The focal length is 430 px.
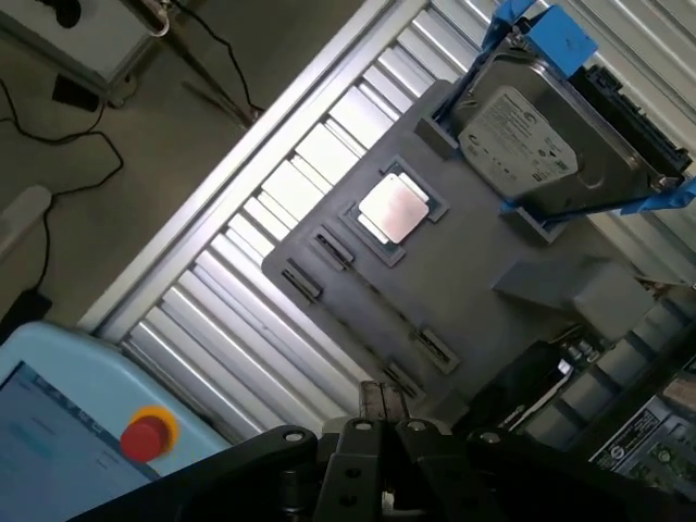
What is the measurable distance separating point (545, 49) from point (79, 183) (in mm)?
1319

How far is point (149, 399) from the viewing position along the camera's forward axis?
0.306m

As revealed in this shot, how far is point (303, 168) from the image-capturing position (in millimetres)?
343

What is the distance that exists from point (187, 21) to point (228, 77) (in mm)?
191

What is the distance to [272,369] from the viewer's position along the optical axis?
34.8cm

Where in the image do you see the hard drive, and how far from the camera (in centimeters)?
[521,135], 23.6 centimeters

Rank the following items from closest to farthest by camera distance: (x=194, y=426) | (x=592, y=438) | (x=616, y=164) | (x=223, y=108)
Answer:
(x=616, y=164)
(x=194, y=426)
(x=592, y=438)
(x=223, y=108)

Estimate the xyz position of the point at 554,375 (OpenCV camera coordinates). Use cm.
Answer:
(12.8, 6.8, 26.2)

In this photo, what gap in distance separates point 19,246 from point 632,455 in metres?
1.461

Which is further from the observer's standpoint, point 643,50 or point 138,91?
point 138,91

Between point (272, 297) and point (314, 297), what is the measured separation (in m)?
0.036

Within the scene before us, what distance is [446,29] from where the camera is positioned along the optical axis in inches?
13.23

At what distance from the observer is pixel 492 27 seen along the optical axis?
187 mm

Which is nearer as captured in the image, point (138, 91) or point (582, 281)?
point (582, 281)

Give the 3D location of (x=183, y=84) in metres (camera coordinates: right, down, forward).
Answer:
(-0.453, -0.502, 1.173)

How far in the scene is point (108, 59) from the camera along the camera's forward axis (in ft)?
3.418

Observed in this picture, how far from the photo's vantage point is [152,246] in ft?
1.129

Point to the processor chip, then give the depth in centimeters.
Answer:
[393,208], 31.9 centimeters

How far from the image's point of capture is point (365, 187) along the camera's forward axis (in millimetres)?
331
